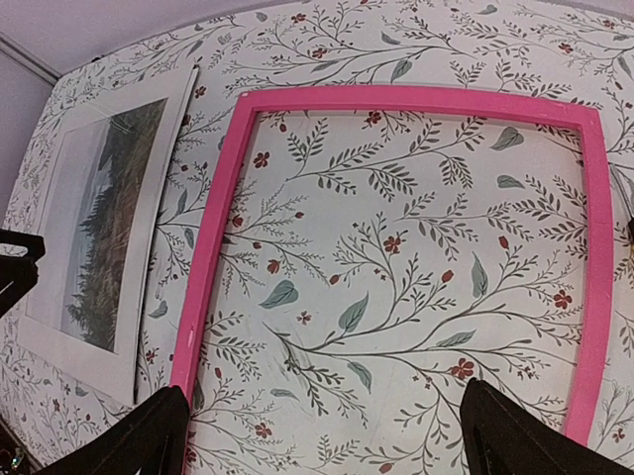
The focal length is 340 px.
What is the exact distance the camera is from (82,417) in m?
0.301

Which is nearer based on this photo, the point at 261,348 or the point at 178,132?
the point at 261,348

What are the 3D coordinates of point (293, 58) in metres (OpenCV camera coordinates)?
(-0.027, -0.188, 0.326)

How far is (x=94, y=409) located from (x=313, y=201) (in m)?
0.346

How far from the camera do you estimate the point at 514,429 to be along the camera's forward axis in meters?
0.061

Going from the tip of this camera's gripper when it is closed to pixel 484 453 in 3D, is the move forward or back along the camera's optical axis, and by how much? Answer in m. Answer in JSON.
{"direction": "back", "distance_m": 0.017}

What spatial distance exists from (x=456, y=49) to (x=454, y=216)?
0.170m

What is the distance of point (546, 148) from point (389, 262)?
163mm

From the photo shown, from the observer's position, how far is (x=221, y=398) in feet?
0.846

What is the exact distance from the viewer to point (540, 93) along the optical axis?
0.782 feet

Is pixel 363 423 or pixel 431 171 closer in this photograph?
pixel 363 423

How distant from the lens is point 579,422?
0.542 feet

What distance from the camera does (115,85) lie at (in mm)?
434

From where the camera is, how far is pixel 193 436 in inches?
10.07

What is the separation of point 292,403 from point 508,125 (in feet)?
0.937

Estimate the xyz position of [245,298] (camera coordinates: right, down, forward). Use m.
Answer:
(-0.061, 0.052, 0.274)

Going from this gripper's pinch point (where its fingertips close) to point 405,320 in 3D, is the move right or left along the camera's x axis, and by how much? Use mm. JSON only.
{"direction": "right", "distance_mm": 61}

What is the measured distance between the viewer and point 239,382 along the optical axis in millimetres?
257

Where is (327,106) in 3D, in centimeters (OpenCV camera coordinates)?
(0.8, -11.8, 29.4)

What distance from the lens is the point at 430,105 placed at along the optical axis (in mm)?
261

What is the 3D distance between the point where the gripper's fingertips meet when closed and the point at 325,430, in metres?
0.165

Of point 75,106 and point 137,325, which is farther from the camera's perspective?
point 75,106

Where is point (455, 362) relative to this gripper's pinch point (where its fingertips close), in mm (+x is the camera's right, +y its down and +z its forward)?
(95, 37, 121)

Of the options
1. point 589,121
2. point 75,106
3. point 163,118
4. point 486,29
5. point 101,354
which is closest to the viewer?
point 589,121

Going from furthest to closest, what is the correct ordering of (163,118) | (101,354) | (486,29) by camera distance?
(163,118) → (101,354) → (486,29)

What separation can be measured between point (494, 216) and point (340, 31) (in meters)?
0.249

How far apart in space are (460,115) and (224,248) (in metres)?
0.235
